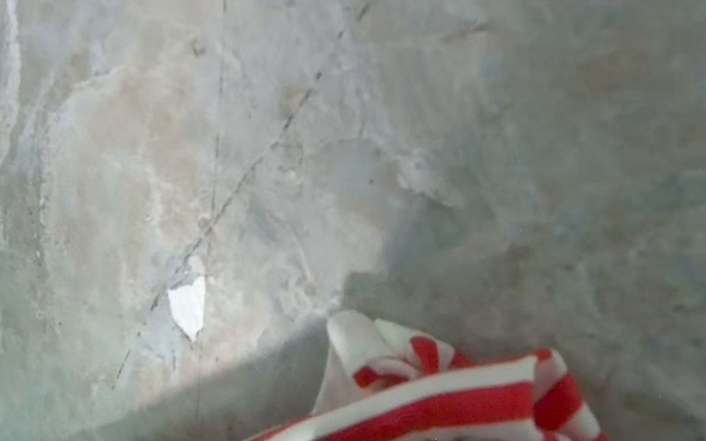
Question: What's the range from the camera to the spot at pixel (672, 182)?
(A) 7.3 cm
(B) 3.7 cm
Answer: A

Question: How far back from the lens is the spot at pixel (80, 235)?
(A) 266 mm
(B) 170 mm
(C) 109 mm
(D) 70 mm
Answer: B

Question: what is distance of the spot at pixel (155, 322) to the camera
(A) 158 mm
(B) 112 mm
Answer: A

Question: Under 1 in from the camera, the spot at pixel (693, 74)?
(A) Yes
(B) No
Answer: B

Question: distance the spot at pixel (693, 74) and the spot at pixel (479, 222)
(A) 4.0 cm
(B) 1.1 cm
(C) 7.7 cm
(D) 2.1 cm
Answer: A

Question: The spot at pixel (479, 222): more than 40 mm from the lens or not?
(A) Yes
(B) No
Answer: A

